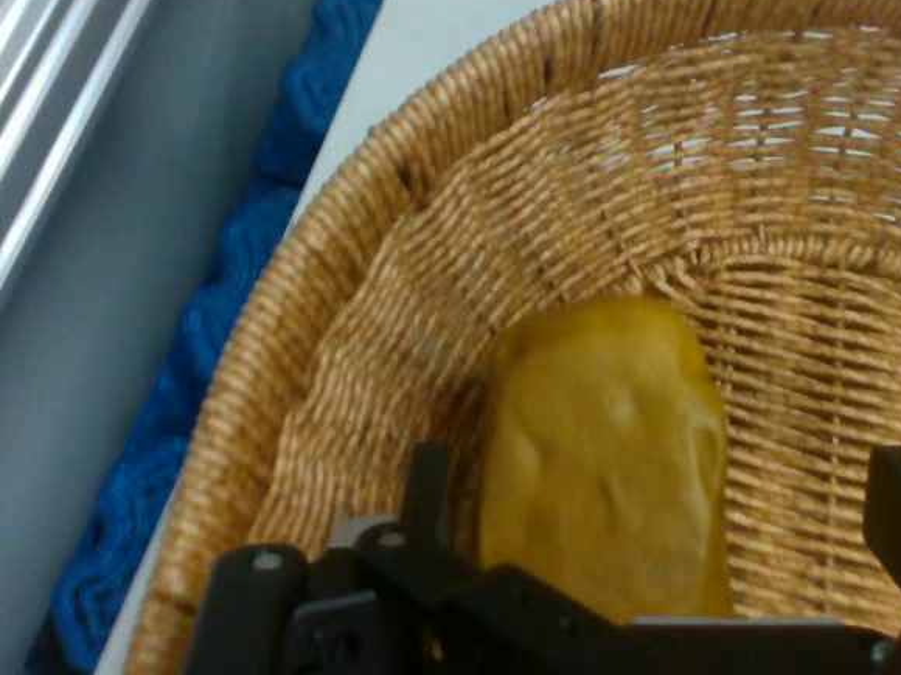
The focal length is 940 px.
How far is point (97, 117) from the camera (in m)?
0.466
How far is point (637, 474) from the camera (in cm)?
19.5
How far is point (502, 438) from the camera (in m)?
0.203
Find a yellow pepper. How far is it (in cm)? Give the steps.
Position in the image: (605, 460)
Edges: (480, 463), (726, 456)
Span in pixels = √((726 - 480)² + (463 - 456)²) = 246 px
Real span ≈ 5.3 cm
Depth = focal length · real span / span in pixels = 940 · 5.3 / 246 = 20.3 cm
